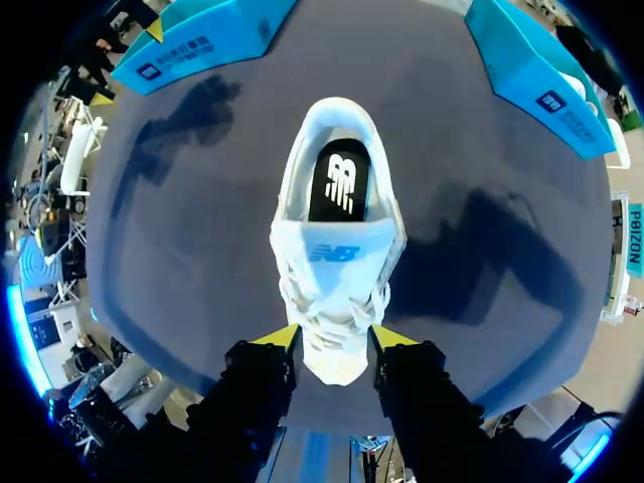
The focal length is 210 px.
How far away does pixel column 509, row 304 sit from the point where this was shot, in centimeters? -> 24 cm.
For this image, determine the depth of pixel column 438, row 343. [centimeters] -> 25 cm.
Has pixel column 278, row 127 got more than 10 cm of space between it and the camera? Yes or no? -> Yes.
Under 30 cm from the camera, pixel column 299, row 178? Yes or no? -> Yes.
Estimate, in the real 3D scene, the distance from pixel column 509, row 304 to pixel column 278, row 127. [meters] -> 0.43 m.
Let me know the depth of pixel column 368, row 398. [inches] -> 10 in.
